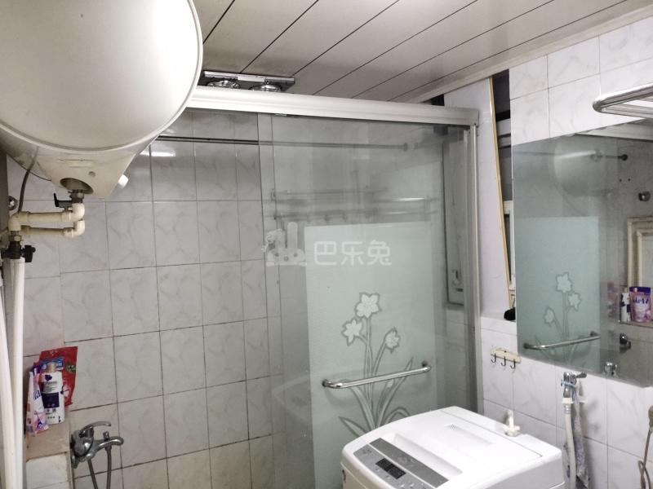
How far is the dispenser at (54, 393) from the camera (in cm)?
204.5
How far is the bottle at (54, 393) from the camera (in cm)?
204.5
